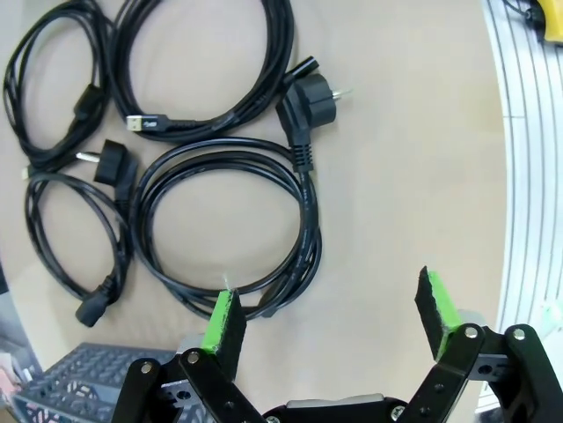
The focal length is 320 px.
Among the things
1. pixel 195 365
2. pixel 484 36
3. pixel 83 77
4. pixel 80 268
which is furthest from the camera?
pixel 80 268

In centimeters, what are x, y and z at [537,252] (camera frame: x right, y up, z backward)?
(38.9, -5.5, -37.6)

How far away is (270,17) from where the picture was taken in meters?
0.217

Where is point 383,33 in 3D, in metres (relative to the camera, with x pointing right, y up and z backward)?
(0.080, 0.146, -0.218)

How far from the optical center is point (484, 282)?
0.250m

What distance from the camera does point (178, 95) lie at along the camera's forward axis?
0.246 meters

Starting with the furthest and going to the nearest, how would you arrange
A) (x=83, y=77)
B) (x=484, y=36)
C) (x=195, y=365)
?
(x=83, y=77) → (x=484, y=36) → (x=195, y=365)

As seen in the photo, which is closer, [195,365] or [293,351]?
[195,365]

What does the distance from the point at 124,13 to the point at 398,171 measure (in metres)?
0.287

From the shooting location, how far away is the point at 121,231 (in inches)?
10.21

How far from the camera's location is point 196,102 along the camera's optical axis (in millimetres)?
245

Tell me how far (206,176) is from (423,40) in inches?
8.39

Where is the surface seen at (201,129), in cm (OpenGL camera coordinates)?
(-6.3, 6.8, -23.7)

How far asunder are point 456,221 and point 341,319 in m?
0.131

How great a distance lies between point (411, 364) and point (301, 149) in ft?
0.757

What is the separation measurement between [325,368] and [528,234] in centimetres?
35.3

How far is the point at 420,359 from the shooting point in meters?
0.273

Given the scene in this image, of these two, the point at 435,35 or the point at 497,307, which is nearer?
the point at 435,35

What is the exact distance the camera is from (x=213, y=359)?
0.099 meters

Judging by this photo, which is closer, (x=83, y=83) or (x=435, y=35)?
(x=435, y=35)

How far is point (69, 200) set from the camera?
0.278 m

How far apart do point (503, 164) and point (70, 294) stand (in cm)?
46.1

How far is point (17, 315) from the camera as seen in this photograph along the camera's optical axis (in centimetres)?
33.1
